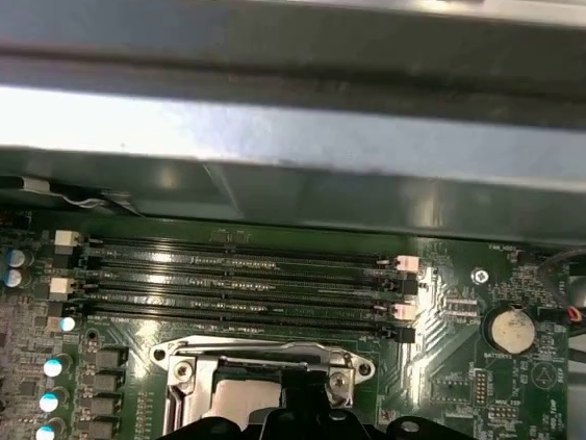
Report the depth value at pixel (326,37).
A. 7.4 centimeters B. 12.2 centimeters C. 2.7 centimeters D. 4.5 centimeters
D
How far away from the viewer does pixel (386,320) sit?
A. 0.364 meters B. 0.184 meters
B
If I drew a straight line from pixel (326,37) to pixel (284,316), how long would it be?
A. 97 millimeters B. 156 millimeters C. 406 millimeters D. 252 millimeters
B
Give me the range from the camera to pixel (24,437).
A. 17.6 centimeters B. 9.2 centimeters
A
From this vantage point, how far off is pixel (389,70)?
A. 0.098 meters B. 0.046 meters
B
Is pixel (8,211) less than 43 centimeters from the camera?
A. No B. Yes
B
